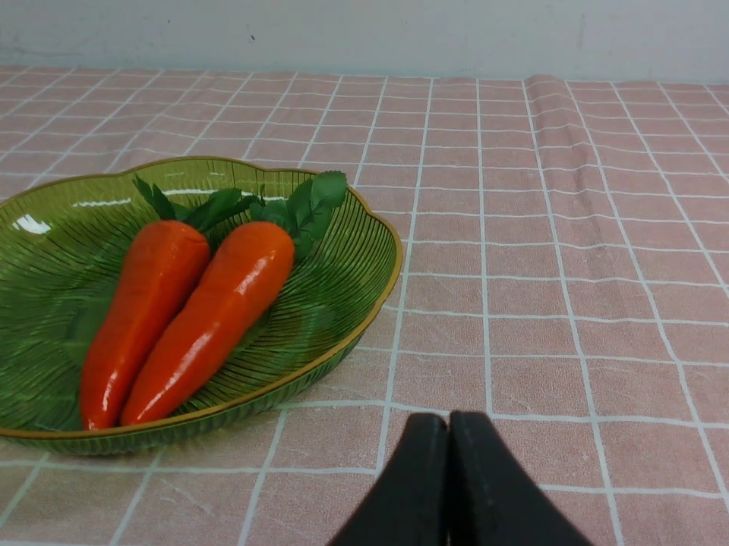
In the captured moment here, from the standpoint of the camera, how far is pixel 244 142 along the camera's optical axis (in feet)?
1.935

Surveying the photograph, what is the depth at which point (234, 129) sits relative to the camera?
2.014ft

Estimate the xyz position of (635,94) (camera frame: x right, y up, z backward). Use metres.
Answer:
(0.271, 0.179, -0.673)

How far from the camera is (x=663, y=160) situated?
1.781 ft

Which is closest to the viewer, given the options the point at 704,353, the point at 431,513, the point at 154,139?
the point at 431,513

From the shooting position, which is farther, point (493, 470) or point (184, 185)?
point (184, 185)

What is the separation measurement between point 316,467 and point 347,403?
3.9cm

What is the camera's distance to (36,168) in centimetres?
55.8

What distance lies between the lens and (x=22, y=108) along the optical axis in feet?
2.190

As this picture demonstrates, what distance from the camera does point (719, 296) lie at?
1.271 ft

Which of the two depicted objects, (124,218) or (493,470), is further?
(124,218)

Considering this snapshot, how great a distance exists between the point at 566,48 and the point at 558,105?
0.291 feet

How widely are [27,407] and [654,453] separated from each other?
28.3cm

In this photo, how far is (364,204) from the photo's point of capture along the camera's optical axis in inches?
15.69

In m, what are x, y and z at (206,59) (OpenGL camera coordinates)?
(-0.165, 0.225, -0.751)

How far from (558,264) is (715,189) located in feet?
0.561

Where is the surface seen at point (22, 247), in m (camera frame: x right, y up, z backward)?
(-0.196, 0.014, -0.418)

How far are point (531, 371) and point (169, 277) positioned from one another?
0.188 meters

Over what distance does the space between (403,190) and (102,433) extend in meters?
0.296

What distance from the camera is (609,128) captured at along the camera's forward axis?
1.978 ft

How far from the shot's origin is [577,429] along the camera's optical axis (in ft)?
1.000

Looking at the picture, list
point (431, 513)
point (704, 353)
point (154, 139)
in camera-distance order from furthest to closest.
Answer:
point (154, 139) > point (704, 353) > point (431, 513)

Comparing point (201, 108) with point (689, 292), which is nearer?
point (689, 292)
